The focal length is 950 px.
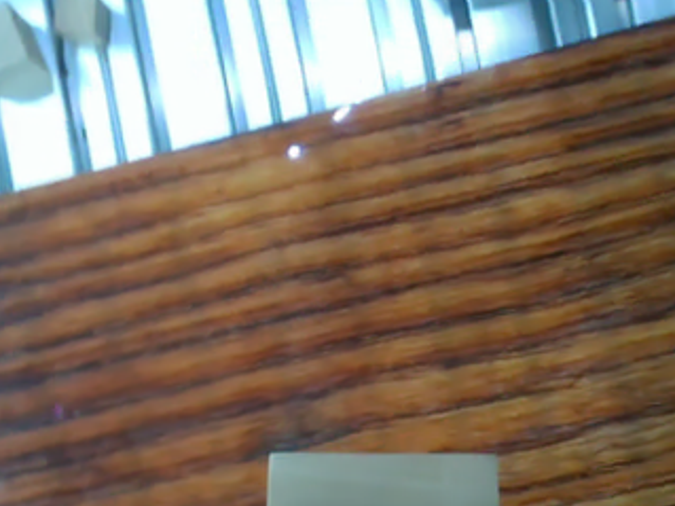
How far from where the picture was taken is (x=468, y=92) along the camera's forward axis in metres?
0.475

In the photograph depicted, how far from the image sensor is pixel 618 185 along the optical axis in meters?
0.464

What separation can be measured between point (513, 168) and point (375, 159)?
0.224ft

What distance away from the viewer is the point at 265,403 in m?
0.467

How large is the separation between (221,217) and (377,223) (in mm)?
78

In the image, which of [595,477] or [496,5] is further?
[496,5]

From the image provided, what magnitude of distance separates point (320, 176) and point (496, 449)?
159mm

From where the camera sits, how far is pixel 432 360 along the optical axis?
1.518ft

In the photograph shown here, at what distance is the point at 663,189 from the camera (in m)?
0.462

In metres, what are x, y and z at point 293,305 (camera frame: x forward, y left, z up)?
(0.471, 0.022, -0.026)

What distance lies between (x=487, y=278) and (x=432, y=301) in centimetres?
2.9

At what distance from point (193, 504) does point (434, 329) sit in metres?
0.145

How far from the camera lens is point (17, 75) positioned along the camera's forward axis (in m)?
0.475

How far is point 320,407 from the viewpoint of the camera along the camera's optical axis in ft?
1.524

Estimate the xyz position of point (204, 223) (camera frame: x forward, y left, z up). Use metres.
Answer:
(0.478, 0.066, 0.014)

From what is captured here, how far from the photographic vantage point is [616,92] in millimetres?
469

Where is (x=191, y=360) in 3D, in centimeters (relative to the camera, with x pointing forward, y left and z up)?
(47.2, 7.1, -5.3)

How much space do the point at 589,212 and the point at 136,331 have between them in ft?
0.754

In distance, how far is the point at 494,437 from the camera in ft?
1.498
